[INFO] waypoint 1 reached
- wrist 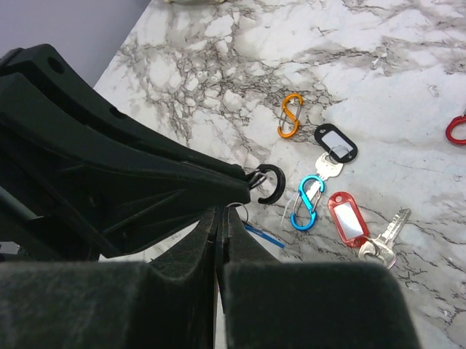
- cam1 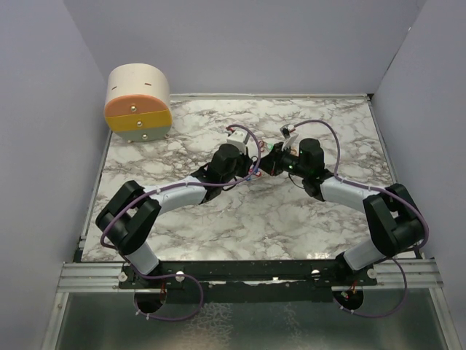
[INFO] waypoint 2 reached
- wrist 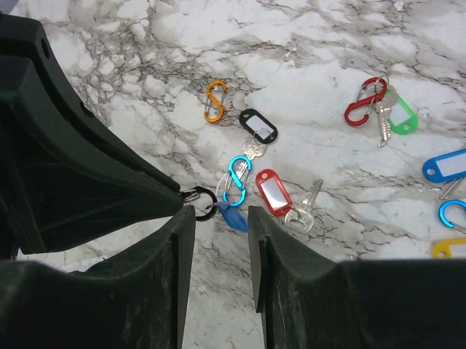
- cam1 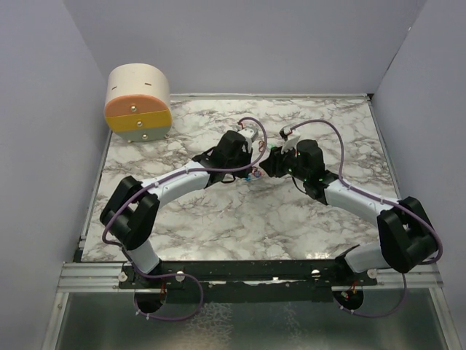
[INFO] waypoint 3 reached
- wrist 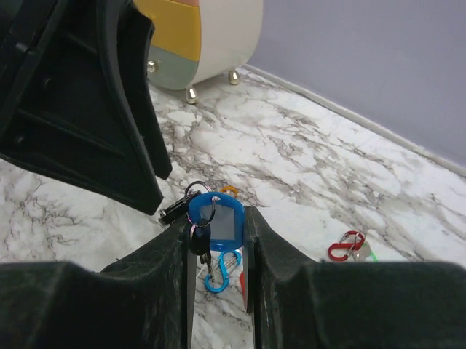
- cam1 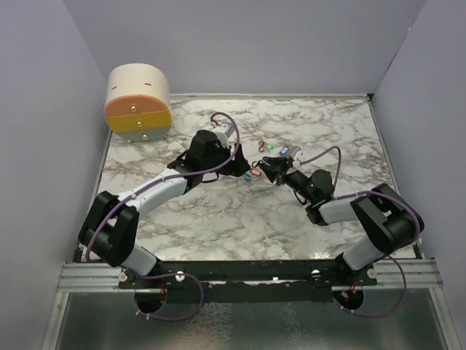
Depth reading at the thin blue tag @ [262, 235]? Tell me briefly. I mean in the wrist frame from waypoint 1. Its depth is about 276 millimetres.
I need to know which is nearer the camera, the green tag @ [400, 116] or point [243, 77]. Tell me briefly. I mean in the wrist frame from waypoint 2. the green tag @ [400, 116]
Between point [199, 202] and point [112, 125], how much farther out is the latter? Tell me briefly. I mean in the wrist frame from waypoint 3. I'd say 28 millimetres.
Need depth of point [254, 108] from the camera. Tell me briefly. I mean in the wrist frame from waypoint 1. Maybe 336 millimetres.
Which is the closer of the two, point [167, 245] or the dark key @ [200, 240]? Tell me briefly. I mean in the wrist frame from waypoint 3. point [167, 245]
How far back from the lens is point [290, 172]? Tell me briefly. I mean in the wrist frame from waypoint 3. 420 millimetres.
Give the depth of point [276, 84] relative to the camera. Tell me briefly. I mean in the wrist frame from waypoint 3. It's 647 millimetres away.
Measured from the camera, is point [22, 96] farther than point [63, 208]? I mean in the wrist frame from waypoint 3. no
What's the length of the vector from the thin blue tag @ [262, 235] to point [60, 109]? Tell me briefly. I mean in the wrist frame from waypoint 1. Straight line: 206 millimetres.
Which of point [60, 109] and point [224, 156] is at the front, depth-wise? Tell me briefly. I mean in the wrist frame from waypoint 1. Point [60, 109].
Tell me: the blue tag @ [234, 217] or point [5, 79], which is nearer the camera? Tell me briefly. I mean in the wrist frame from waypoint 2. I'd say point [5, 79].
